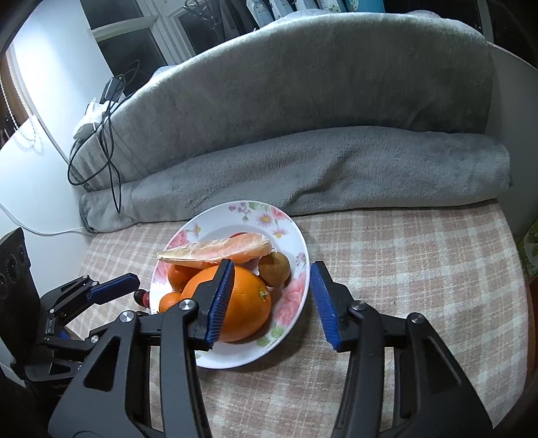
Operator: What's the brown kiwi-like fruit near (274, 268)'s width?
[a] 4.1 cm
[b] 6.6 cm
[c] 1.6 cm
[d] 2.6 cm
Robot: [d] 2.6 cm
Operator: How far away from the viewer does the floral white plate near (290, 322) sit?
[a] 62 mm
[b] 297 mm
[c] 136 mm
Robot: [c] 136 mm
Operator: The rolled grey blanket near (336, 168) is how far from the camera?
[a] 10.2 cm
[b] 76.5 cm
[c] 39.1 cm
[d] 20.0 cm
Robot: [d] 20.0 cm
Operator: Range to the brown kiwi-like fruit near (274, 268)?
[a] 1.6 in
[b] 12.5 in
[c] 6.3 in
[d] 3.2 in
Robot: [c] 6.3 in
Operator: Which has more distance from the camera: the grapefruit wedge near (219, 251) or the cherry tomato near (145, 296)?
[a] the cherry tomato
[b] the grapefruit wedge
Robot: [a] the cherry tomato
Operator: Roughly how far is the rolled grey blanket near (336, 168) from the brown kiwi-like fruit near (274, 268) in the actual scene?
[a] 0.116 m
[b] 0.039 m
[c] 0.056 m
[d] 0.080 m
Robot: [a] 0.116 m
